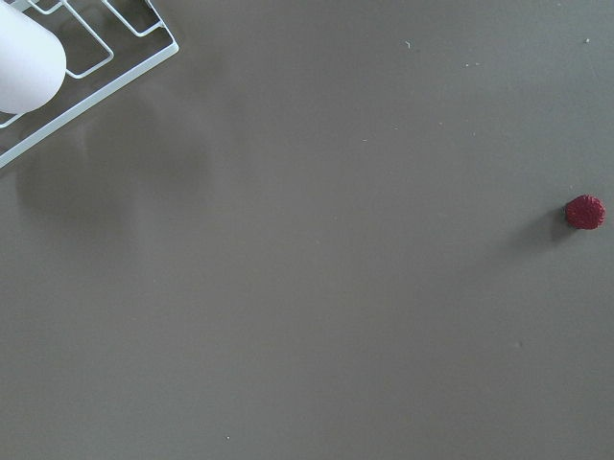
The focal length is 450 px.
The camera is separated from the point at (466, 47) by 17.2 inches.
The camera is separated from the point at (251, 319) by 16.2 inches.
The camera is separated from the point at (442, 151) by 16.7 inches.
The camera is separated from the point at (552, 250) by 16.3 inches.
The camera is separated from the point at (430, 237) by 16.4 inches.
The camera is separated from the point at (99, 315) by 16.3 inches.
